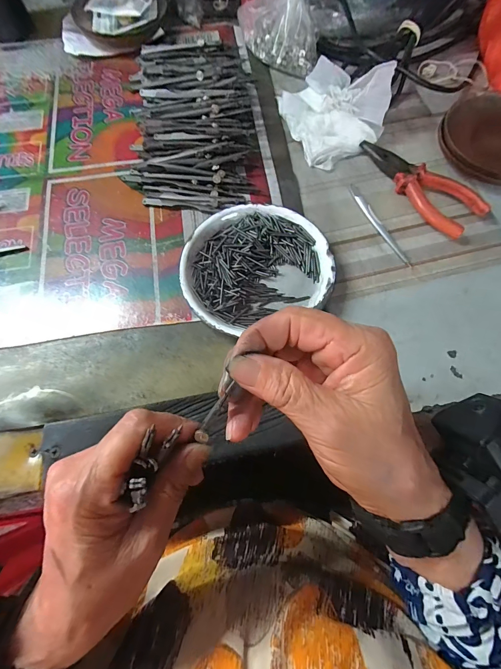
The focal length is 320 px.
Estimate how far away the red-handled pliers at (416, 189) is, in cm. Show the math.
Edge pixels: (360, 146), (463, 227)
Real span across the line of sight ≈ 13.3 cm
Apparent span = √((463 - 360)² + (227 - 146)²) = 131 px
Distance = focal length × real span / apparent span = 320 × 13.3 / 131 = 32.5 cm
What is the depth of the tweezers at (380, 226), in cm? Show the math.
Edge pixels: (350, 186), (408, 266)
Real span across the line of sight ≈ 9.7 cm
Apparent span = √((408 - 350)² + (266 - 186)²) = 99 px
Distance = focal length × real span / apparent span = 320 × 9.7 / 99 = 31.4 cm
